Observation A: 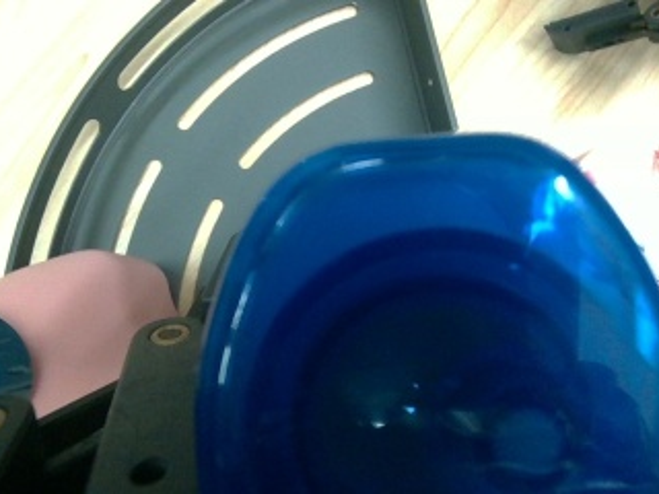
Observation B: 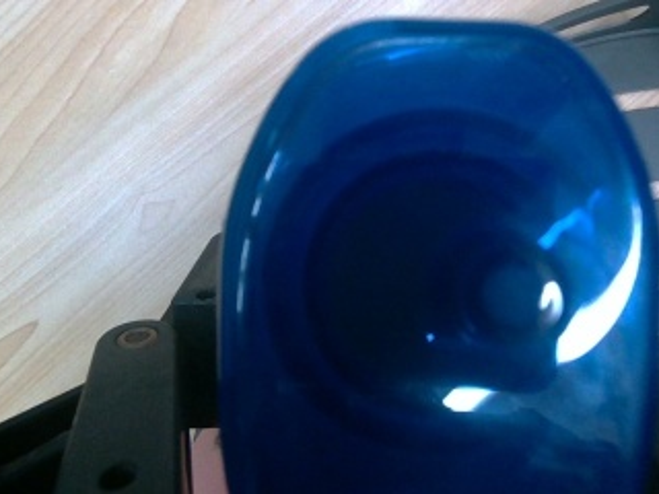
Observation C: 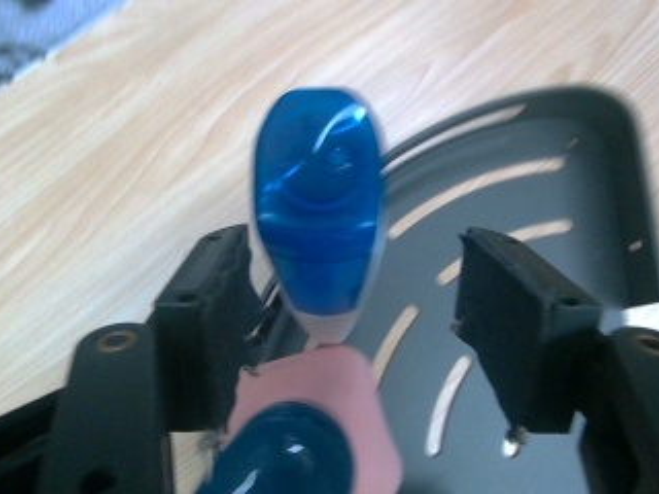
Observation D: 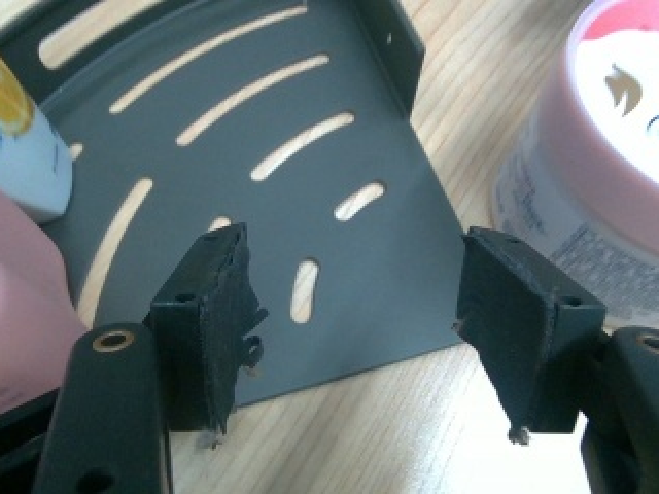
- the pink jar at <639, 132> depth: 116 millimeters.
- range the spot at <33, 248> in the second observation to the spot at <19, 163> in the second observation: 40 millimeters.
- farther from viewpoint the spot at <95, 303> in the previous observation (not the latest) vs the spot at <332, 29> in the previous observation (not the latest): The spot at <332, 29> in the previous observation (not the latest).
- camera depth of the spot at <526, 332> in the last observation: 79 millimeters.
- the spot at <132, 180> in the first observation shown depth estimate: 235 millimeters.
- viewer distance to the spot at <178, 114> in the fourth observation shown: 205 millimeters.
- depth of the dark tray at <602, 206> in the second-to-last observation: 273 millimeters.
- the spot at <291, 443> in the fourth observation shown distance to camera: 143 millimeters.
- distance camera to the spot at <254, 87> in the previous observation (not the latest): 304 millimeters.
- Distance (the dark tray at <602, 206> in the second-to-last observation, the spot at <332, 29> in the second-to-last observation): 211 millimeters.
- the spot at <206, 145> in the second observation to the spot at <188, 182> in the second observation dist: 19 millimeters.
